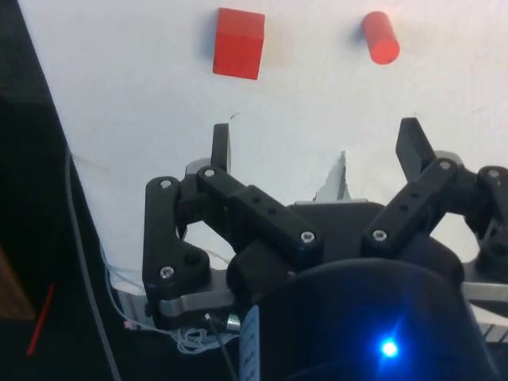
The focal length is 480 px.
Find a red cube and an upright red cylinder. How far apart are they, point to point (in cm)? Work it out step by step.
Red cube: at (239, 53), depth ≈ 49.8 cm
Upright red cylinder: at (380, 37), depth ≈ 47.9 cm
Difference in the image plane ≈ 14.0 cm
Depth difference = 49.8 - 47.9 = 1.9 cm
Distance = √(difference in the image plane² + depth difference²) = √(14.0² + 1.9²) = 14.1 cm
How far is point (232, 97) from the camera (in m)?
0.598
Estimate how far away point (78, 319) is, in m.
1.036
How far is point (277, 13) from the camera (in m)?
0.519
